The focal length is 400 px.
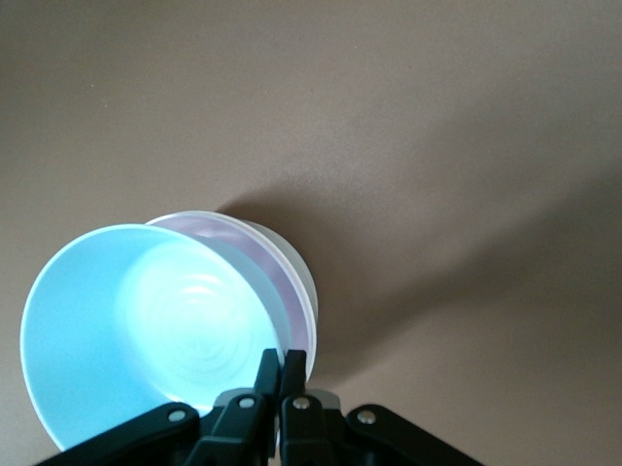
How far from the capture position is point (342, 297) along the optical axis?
22.9 centimetres

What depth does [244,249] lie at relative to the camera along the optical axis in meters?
0.202

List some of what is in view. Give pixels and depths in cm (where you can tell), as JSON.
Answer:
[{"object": "white bowl", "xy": [302, 274], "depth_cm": 22.1}, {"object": "pale pink bowl", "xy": [281, 281]}, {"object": "blue bowl", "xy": [147, 321], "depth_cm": 19.3}]

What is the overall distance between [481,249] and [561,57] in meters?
0.097

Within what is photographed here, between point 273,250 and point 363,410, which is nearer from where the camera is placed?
point 363,410

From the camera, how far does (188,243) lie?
18.1 cm

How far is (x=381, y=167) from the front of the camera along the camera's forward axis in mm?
212

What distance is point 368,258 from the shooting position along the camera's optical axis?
0.726ft

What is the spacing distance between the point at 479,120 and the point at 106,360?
0.213 m

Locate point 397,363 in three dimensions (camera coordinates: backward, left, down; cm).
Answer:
(-22.6, -4.9, 7.4)

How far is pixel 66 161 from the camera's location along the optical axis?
26.7 centimetres

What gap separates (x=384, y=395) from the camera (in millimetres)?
230

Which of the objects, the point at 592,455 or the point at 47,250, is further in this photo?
the point at 47,250

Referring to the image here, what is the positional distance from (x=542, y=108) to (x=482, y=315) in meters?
0.107

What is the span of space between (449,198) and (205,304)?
0.436ft

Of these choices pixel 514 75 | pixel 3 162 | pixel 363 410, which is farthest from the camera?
pixel 3 162

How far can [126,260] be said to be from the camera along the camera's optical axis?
17.9cm

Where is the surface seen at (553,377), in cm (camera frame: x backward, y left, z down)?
(-20.3, -12.5, 7.5)
